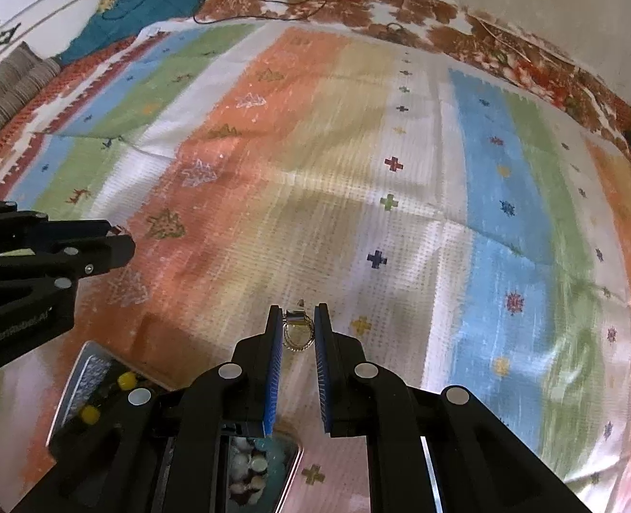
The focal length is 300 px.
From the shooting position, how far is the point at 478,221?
26.2 centimetres

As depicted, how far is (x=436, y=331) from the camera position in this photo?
0.209 metres

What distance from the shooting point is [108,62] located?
424 millimetres

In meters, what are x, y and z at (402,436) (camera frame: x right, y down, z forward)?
(0.019, 0.039, 0.053)

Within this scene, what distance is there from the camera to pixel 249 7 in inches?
20.41

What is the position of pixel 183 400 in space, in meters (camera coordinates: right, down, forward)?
(-0.032, 0.036, 0.062)

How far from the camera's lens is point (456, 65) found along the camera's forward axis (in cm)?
44.0

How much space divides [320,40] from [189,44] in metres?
0.256

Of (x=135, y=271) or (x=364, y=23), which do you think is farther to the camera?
(x=364, y=23)

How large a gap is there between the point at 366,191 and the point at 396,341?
5.42 inches

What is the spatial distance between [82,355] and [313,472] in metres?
0.165

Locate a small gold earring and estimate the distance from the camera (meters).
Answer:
(297, 339), 0.121 meters

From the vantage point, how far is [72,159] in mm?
277

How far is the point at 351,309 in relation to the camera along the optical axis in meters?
0.219

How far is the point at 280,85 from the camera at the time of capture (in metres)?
0.347

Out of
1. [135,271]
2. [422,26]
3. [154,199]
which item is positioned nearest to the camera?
[135,271]

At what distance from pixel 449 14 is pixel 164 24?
715mm

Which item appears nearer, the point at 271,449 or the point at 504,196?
the point at 271,449
